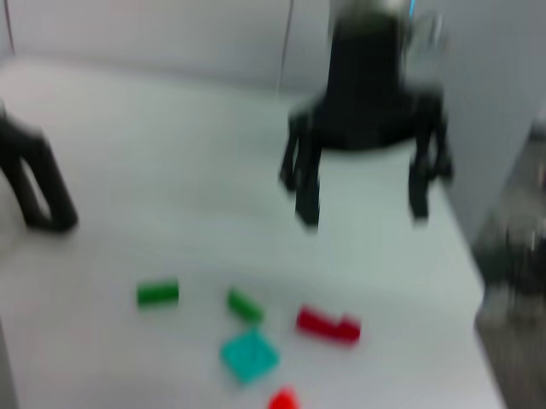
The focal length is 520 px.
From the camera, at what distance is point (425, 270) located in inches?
18.46

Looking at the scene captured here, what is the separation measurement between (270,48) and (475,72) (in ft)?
1.000

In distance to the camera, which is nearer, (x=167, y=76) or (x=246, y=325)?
(x=246, y=325)

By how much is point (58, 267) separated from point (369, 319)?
24.9 cm

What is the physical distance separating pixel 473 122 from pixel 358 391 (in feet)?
1.949

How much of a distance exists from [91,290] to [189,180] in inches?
6.73

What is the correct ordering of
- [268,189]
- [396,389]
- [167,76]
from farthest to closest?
[167,76]
[268,189]
[396,389]

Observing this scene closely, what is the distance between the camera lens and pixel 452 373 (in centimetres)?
38.1

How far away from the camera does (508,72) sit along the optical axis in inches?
30.57

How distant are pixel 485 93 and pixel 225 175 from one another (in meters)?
0.470

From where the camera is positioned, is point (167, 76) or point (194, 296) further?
point (167, 76)

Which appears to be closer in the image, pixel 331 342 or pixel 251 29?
pixel 331 342

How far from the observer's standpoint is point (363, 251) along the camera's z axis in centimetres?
47.9

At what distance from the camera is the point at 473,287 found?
46.0cm

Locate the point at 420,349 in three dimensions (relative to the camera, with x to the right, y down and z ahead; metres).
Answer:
(0.115, 0.107, 0.395)

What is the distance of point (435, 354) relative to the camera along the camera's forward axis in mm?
393

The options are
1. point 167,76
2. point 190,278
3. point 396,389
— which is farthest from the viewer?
point 167,76

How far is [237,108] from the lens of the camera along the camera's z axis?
0.674 meters

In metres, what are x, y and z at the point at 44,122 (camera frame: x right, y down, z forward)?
(-0.248, -0.096, 0.584)

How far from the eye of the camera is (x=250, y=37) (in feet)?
2.454

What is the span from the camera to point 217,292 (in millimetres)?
414

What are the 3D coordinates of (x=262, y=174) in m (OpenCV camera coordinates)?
(-0.006, -0.036, 0.560)

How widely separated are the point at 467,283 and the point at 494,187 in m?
0.491
